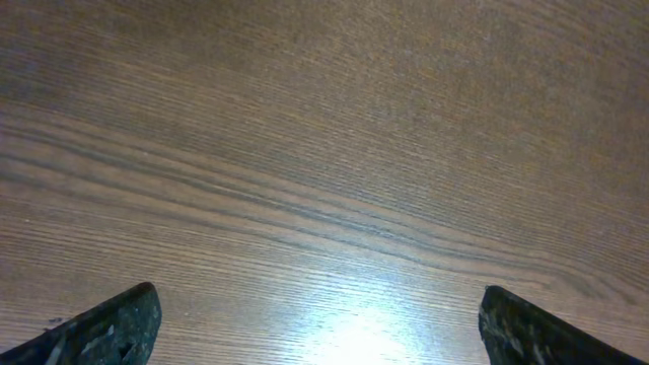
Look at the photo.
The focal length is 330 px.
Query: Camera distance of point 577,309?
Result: 10.4 inches
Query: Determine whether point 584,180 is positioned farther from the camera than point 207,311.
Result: yes
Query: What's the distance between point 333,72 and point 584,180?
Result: 8.4 inches
